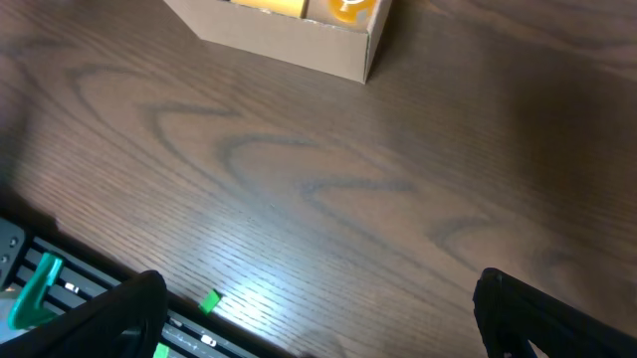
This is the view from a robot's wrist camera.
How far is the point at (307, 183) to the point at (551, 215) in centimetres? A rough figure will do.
24 centimeters
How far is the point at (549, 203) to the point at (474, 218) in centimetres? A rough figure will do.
7 centimeters
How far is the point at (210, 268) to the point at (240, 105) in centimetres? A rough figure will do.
17 centimeters
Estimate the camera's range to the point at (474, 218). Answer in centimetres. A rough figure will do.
31 centimeters
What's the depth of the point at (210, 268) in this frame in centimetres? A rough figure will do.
34 centimeters
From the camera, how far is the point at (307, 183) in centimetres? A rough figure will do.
33 centimeters
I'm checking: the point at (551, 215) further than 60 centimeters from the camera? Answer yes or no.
no
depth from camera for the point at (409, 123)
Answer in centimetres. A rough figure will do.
33 centimeters
